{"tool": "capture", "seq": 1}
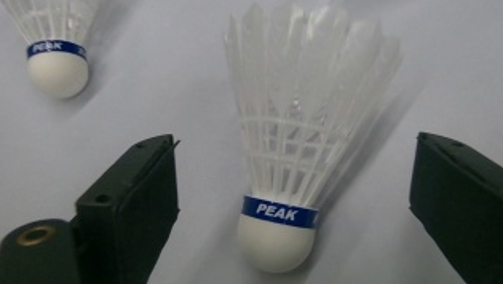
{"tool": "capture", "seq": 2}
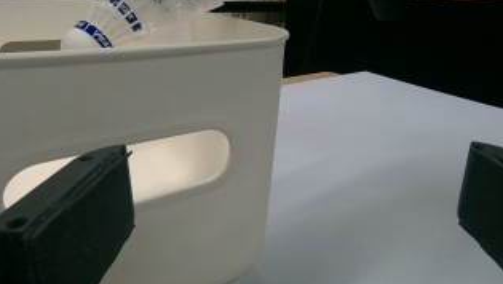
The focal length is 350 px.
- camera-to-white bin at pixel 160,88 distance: 13 cm
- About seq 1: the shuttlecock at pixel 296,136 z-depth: 11 cm
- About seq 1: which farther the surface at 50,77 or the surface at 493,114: the surface at 50,77
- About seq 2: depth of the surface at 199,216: 17 cm
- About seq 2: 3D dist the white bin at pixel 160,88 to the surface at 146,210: 5 cm
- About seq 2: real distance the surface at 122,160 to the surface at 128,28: 15 cm
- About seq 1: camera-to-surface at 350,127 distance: 11 cm
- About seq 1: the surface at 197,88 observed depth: 17 cm
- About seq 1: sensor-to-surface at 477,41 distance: 15 cm
